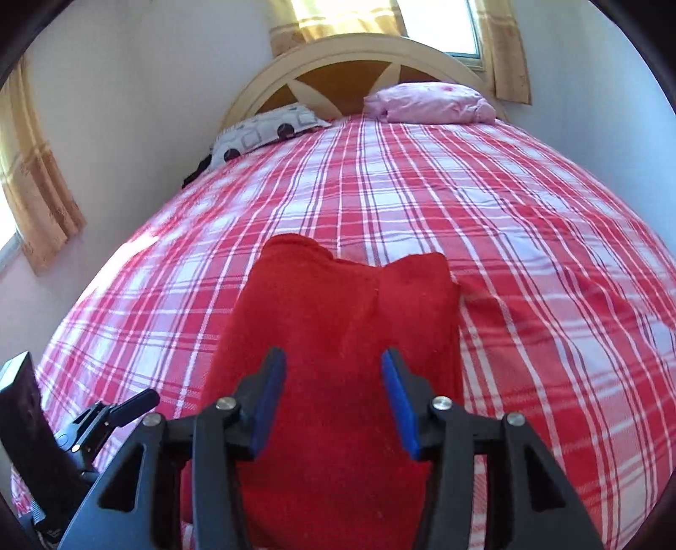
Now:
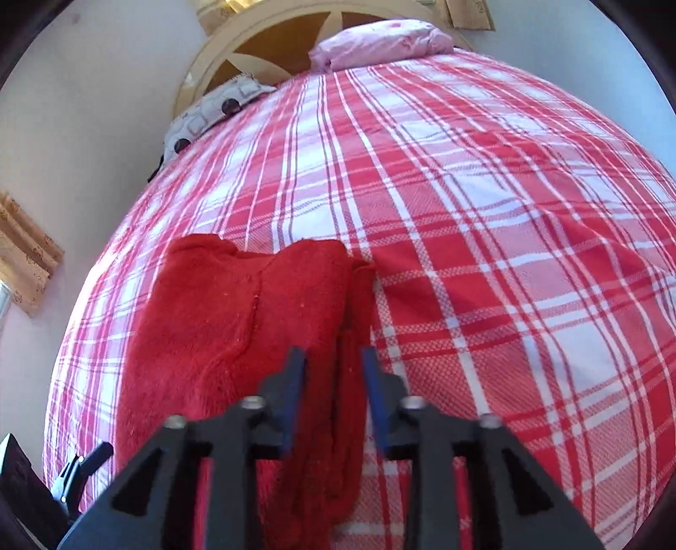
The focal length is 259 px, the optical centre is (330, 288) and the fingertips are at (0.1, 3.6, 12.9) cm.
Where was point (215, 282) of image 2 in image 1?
[325, 279]
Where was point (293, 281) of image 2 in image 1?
[408, 289]
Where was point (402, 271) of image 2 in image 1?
[478, 293]
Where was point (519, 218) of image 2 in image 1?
[549, 270]
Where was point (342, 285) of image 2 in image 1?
[451, 296]
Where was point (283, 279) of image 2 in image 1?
[397, 285]
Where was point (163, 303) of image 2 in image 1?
[267, 287]
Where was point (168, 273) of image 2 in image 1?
[270, 261]
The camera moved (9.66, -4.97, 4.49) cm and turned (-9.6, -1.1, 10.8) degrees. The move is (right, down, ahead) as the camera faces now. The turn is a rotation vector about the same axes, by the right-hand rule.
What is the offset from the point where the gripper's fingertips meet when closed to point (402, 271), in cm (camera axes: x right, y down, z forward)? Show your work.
In image 1: (478, 293)
Lens distortion: too large to triangulate
Depth: about 17.7 cm
Right of the camera = (x - centre x) * depth / focal length = (402 - 330) * 17.7 / 259 = 4.9 cm
Down from the camera = (y - centre y) * depth / focal length = (271 - 288) * 17.7 / 259 = -1.2 cm
Offset = (right, down, depth) - fingertips = (4.9, -1.2, 17.7) - (0.1, 3.6, 12.9) = (4.8, -4.8, 4.8) cm
Is that point where the fingertips would close? no
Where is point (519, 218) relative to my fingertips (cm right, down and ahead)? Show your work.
In image 1: (549, 270)
Lens distortion: too large to triangulate
Depth: about 16.6 cm
Right of the camera: about 15.6 cm
Down from the camera: about -5.8 cm
Offset = (right, down, depth) - fingertips = (15.6, -5.8, 16.6) - (0.1, 3.6, 12.9) = (15.5, -9.4, 3.7) cm
Is that point where the fingertips would close? no
